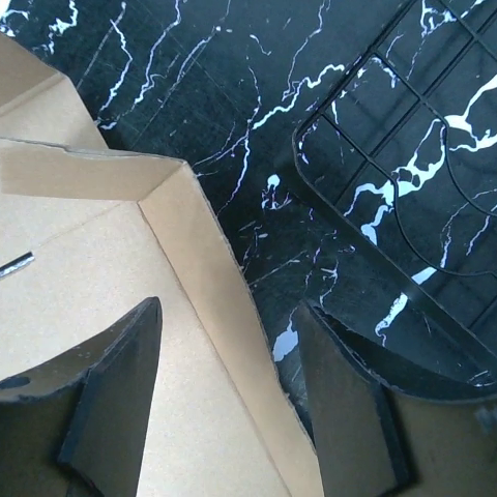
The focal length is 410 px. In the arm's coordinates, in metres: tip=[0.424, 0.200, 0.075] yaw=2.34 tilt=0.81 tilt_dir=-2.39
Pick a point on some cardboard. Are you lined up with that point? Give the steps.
Cardboard: at (119, 228)
Where the gripper would land if lowered vertically: (226, 282)
Offset right in the image ≈ -0.054 m
Offset up in the image ≈ 0.029 m
Image right, in the arm's axes = (cos(yaw), sin(yaw)) = (cos(2.34), sin(2.34)) = (-0.696, 0.718)
Image up, in the arm's axes = (-sin(yaw), cos(yaw)) = (-0.718, -0.696)
Move = offset right * image right + offset up * image up = -0.054 * (-0.696, 0.718) + 0.029 * (-0.718, -0.696) = (0.017, -0.059) m
New position = tip + move = (0.424, 0.200) + (0.017, -0.059) = (0.441, 0.141) m
Length of the move = sqrt(0.017^2 + (-0.059)^2) = 0.061 m
Lined up (within 0.02 m)? 0.061 >= 0.02, so no
